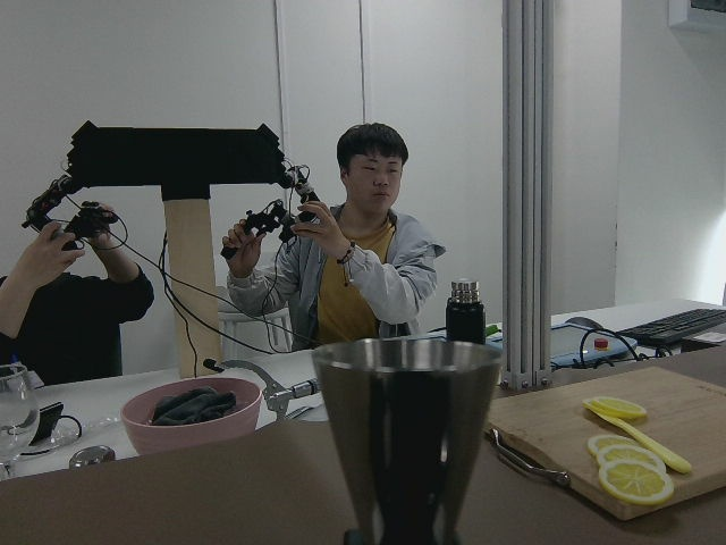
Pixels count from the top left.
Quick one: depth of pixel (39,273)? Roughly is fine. 1.1m
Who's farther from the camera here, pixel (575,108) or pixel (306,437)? pixel (575,108)
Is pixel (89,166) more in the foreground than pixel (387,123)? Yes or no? yes
